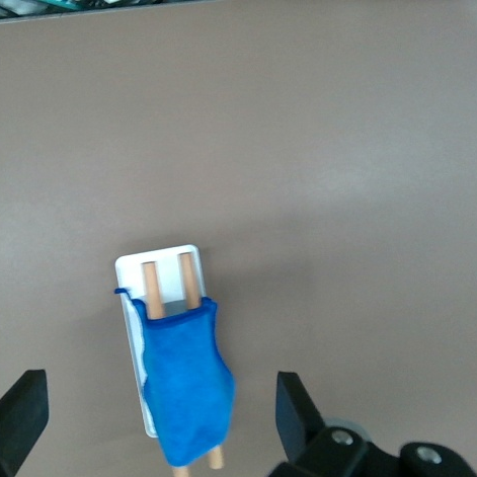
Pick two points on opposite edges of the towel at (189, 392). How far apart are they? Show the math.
True size ~ 15.1 cm
Edges: (179, 314), (198, 458)
Apparent size = sqrt((198 - 179)**2 + (458 - 314)**2) = 145 px
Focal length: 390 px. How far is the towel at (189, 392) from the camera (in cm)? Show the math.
Depth = focal length * true size / apparent size = 390 * 15.1 / 145 = 40.6 cm
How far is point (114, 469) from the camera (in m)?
0.51
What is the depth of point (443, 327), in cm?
57.8
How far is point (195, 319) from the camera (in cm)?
40.1
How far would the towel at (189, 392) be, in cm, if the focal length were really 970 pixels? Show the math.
Depth = focal length * true size / apparent size = 970 * 15.1 / 145 = 101.0 cm
